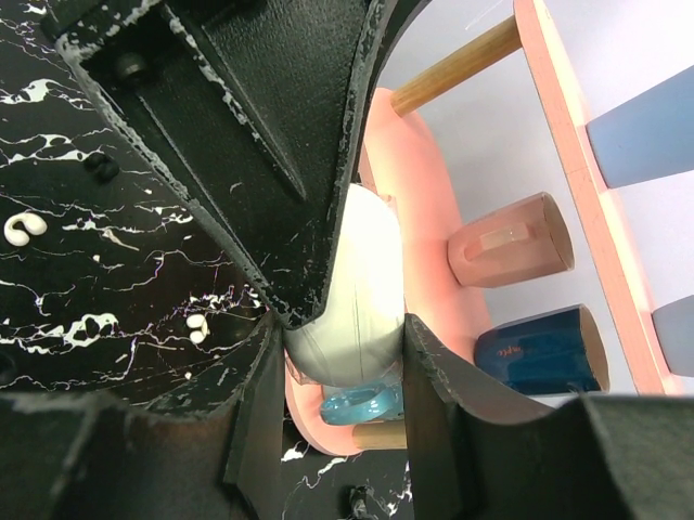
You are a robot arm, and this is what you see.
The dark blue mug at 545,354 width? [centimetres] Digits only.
7.5
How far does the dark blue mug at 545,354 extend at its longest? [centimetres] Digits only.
12.1
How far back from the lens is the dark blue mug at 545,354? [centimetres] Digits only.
38.5
